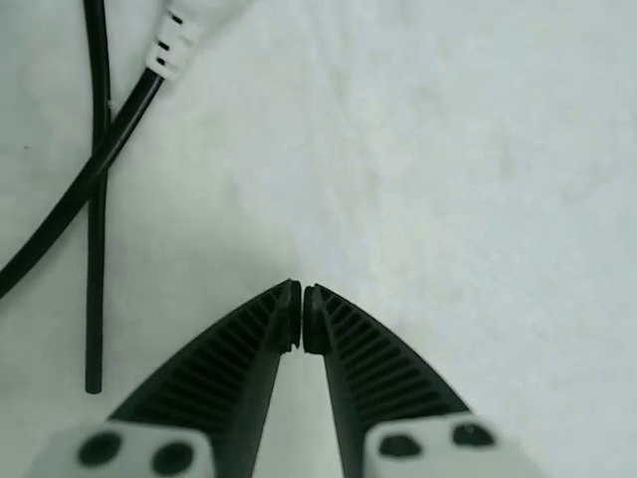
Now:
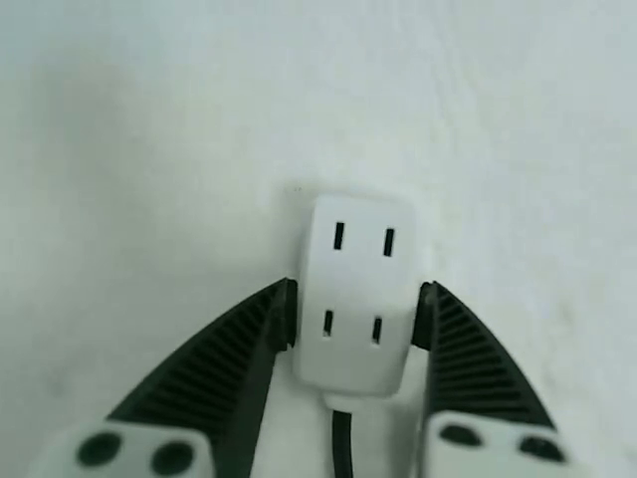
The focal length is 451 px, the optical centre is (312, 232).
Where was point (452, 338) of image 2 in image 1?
on the gripper
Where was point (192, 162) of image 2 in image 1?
out of view
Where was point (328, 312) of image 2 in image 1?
out of view
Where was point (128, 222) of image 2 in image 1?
out of view
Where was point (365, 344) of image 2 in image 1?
out of view
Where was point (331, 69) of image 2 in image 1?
out of view
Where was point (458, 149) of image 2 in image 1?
out of view
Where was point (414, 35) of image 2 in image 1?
out of view
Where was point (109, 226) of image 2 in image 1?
out of view
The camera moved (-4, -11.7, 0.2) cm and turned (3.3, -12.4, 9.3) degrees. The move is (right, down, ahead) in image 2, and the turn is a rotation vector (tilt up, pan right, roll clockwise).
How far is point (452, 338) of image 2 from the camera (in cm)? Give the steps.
Match in image 1: it moves with the camera, so can't triangulate
Depth ~ 10.3 cm
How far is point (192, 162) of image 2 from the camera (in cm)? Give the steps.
Match in image 1: out of view, so can't triangulate
Depth ~ 15.2 cm
